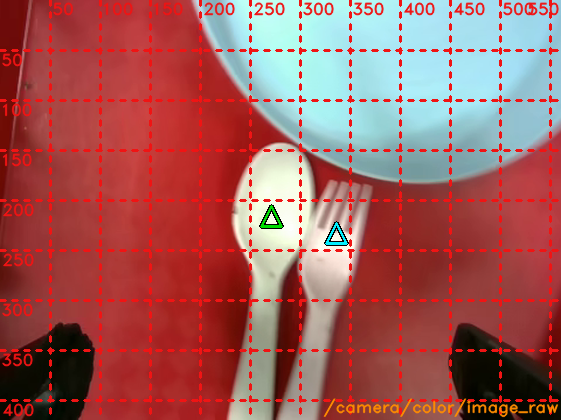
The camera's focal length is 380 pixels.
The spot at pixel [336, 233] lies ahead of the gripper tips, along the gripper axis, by 75 millimetres.
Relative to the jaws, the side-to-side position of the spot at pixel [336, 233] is 29 millimetres right.
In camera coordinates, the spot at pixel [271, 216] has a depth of 159 millimetres.
